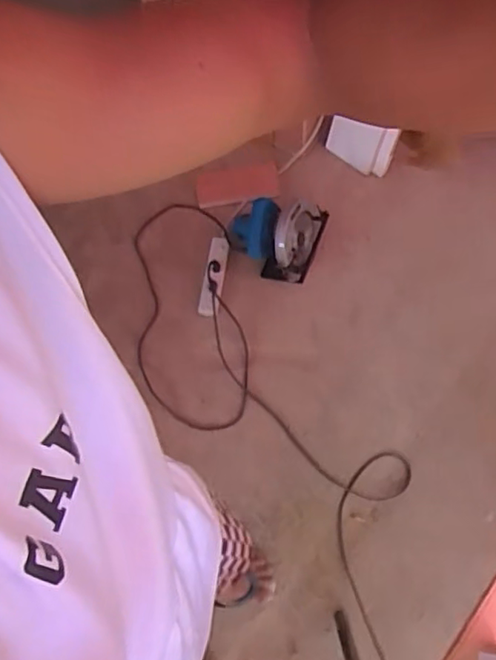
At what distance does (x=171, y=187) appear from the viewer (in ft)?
5.830

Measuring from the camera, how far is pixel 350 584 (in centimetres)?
143.8

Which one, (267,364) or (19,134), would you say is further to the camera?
(267,364)

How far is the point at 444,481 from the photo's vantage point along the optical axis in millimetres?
1509

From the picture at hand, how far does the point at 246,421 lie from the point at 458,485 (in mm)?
564

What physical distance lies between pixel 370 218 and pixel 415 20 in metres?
1.553

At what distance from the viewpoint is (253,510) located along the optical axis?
1500mm

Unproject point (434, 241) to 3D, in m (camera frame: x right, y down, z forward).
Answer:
(0.558, -0.264, 1.751)

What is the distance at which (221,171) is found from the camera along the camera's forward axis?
1.747m

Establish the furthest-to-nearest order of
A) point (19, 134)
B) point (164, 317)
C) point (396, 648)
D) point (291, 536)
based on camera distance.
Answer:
point (164, 317) > point (291, 536) > point (396, 648) > point (19, 134)

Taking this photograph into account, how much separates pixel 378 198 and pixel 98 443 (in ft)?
5.248

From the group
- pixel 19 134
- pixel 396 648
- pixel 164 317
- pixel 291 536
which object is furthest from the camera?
pixel 164 317

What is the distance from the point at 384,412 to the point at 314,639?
1.898ft

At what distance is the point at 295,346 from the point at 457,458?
1.710 ft

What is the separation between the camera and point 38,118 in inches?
9.53

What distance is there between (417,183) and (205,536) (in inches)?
56.18

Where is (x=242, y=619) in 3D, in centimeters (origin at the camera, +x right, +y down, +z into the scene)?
(-1.4, 69.2, 142.1)

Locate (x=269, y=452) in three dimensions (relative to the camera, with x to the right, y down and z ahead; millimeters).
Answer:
(55, 315, 1515)

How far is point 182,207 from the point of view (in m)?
1.784

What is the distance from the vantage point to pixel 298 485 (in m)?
1.507

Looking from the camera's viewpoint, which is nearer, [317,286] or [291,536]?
[291,536]

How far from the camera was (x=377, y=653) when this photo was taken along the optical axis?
4.438 feet
